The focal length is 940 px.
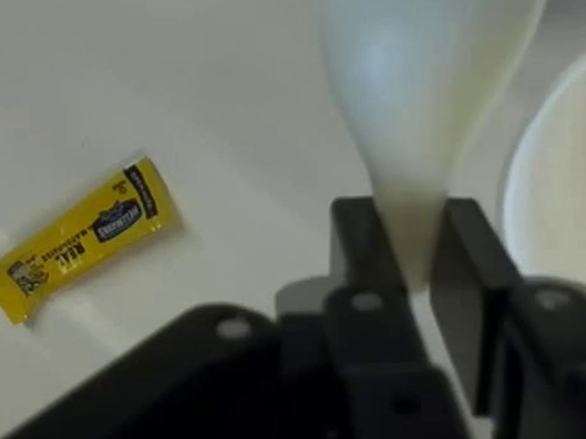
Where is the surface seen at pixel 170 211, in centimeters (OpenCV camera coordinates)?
(-4.8, -0.3, 36.5)

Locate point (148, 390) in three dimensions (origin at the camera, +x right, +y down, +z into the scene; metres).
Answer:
(-0.017, 0.019, 0.109)

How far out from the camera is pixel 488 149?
31.4 centimetres

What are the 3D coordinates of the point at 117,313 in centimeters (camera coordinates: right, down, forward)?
(-7.4, 3.9, 40.0)

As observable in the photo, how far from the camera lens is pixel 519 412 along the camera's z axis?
13.0 cm

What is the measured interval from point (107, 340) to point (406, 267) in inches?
10.37

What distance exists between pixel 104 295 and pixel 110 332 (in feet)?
0.058

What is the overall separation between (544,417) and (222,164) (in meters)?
0.248

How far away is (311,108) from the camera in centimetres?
33.3

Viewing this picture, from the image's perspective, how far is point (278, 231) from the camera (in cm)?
35.7

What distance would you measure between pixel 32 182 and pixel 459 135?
263 millimetres

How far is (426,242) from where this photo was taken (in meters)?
0.168

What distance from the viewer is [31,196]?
394mm

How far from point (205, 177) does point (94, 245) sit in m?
0.057

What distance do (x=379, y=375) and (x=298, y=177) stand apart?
0.791 feet

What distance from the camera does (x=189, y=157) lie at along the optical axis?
14.12 inches

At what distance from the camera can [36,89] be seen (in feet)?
1.224

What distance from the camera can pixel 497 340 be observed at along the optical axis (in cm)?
13.6
